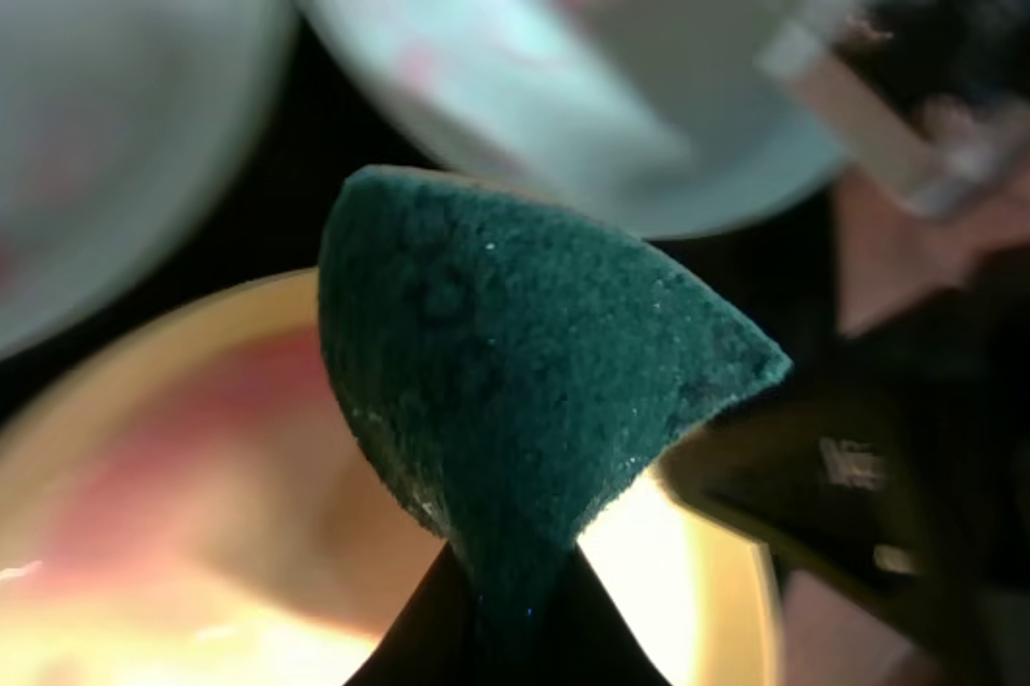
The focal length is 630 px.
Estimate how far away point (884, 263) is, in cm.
23.5
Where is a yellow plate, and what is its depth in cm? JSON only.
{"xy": [178, 559], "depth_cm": 13.2}
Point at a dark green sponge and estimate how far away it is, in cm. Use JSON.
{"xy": [506, 367], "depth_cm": 7.8}
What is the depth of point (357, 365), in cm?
8.6
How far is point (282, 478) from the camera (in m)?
0.142
